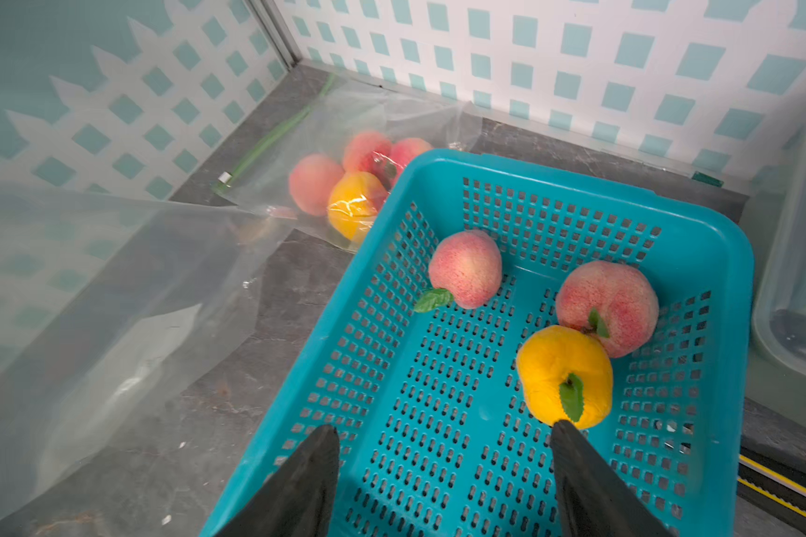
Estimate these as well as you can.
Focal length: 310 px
(1) I'd like to know the width of the pink-red peach at column 466, row 262. (in inches)
Solution: 2.7
(2) For the log: distance between the pink peach at column 369, row 147 and the teal basket at column 447, row 480 (inches)?
Solution: 13.4
(3) Checking: how far is the pink-red peach at column 466, row 262 from the green zipper strip at column 279, row 131 (inches)?
Solution: 16.1
